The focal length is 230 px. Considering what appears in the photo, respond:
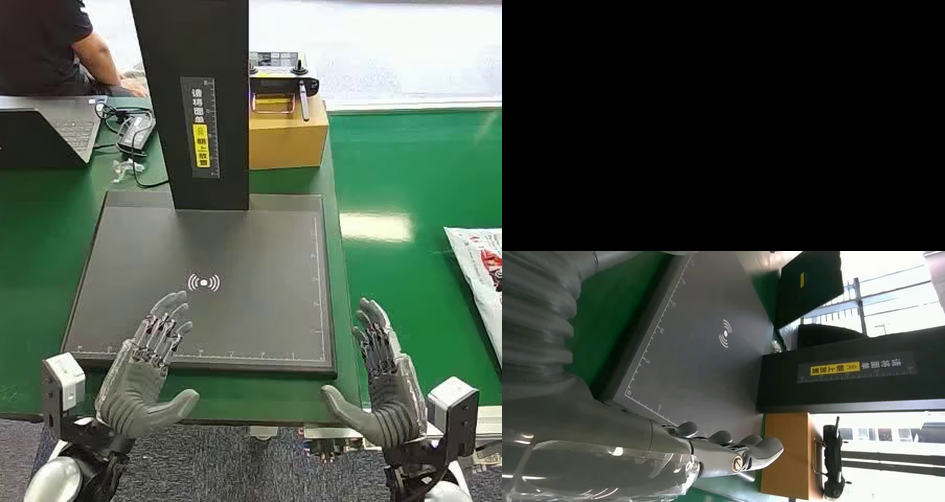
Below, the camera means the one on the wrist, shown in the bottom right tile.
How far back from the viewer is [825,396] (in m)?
0.442

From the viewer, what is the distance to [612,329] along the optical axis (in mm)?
262

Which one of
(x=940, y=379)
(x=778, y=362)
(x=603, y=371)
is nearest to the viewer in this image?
(x=603, y=371)

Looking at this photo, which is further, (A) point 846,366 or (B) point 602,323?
(A) point 846,366

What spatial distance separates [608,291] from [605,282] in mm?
11

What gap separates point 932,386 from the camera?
0.358m

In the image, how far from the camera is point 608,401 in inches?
8.65

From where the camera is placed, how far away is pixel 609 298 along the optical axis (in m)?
0.262

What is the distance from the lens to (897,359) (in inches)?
15.81

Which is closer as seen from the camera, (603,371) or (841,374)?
(603,371)

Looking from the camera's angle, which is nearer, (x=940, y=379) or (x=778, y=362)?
(x=940, y=379)

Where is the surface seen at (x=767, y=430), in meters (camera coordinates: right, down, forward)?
(0.116, 0.135, 0.591)

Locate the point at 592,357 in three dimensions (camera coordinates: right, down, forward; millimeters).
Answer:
(-139, -24, 239)

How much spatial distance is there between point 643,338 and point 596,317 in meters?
0.055

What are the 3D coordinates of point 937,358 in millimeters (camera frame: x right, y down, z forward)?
(357, -35, 371)

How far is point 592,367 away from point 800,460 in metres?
0.488

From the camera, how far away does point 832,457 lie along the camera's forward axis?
21.97 inches

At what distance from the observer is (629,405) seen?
0.236 meters

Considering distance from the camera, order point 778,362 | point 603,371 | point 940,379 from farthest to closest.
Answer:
point 778,362 → point 940,379 → point 603,371

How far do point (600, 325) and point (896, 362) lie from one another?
476 mm

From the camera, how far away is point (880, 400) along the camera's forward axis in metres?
0.389

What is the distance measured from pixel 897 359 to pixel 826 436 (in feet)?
0.877

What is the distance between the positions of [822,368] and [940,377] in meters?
0.180
